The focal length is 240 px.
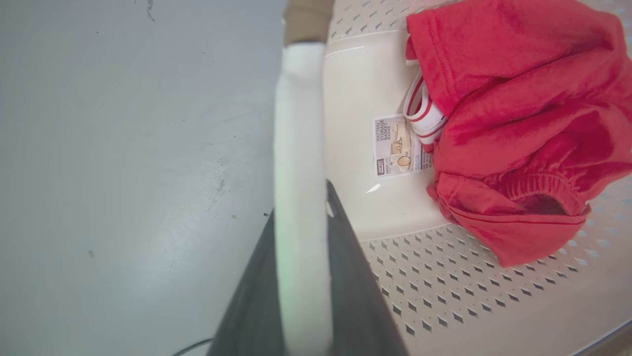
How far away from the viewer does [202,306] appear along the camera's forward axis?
0.432 metres

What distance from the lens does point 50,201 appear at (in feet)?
1.241

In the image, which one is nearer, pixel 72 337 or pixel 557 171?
pixel 557 171

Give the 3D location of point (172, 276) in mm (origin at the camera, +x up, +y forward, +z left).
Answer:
(-186, 416, 249)

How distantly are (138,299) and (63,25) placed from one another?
0.463 m

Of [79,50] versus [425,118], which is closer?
[425,118]

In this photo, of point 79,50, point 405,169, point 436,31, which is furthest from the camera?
point 79,50

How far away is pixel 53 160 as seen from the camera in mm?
372

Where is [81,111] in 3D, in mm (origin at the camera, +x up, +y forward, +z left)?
(94, 365, 369)

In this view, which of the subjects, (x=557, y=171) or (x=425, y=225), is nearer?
(x=557, y=171)

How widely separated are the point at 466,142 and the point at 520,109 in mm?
43

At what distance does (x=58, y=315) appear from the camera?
0.404 meters

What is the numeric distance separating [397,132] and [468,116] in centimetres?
6.7

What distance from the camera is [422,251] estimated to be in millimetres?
233

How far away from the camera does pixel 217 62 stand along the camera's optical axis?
0.382 meters

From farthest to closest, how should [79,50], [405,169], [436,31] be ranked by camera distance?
[79,50], [405,169], [436,31]

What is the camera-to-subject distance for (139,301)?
41.6cm

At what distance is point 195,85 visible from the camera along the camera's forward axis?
0.382 metres

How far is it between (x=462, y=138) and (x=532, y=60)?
0.232 feet

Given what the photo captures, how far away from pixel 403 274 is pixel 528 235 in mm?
114

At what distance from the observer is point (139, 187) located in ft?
1.287

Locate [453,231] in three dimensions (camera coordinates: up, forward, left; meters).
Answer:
(-0.064, 0.250, -0.146)

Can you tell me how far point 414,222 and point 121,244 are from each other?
0.463m
